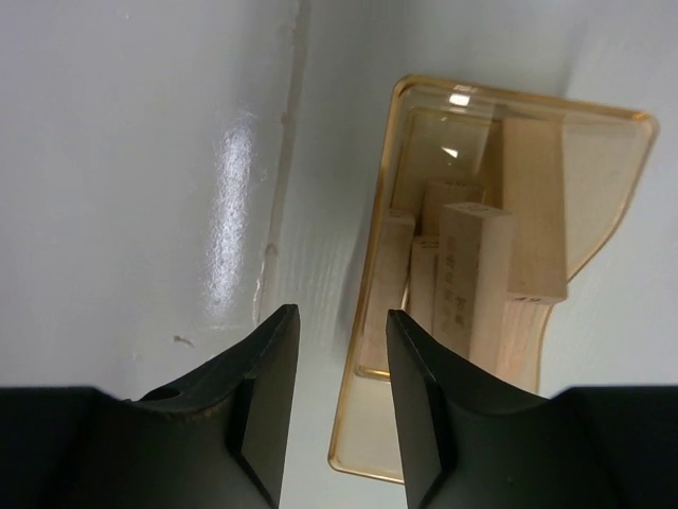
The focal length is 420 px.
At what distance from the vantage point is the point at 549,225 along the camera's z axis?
0.522 feet

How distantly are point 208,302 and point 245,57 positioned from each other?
0.121m

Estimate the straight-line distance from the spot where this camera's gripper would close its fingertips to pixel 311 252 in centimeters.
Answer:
6.3

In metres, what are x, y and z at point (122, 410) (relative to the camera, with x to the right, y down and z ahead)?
(-0.021, 0.014, 0.039)

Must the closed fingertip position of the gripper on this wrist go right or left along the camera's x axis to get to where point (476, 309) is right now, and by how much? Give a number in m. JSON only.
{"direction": "right", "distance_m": 0.047}

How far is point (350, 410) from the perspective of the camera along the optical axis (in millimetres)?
235

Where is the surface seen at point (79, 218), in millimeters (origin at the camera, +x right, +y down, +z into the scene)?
(-136, -21, 211)

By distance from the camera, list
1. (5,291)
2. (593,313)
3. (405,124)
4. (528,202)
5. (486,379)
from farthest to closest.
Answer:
1. (5,291)
2. (593,313)
3. (405,124)
4. (528,202)
5. (486,379)

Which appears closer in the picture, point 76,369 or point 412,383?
point 412,383

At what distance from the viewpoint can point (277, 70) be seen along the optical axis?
17.9cm

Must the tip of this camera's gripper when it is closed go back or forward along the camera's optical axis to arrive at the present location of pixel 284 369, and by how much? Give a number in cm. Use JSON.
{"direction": "back", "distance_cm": 2.9}

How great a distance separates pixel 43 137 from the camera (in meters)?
0.199

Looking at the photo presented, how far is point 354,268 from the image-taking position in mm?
206

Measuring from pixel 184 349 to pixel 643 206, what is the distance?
0.238 metres

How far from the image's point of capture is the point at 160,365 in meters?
0.236

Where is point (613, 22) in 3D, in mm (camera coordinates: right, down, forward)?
(104, -92, 161)

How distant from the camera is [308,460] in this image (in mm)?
252

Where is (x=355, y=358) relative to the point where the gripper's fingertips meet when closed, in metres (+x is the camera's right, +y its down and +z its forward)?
(0.007, 0.031, 0.074)

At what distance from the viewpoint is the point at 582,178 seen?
0.595 ft

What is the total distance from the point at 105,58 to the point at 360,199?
0.428 feet

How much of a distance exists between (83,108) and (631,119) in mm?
243

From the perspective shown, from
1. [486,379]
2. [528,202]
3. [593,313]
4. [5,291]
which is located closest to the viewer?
[486,379]

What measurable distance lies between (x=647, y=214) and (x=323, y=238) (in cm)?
14.7

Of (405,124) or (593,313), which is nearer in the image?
(405,124)

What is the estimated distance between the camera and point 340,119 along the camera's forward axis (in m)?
0.183

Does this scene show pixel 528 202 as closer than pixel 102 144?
Yes

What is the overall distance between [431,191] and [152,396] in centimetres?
13.9
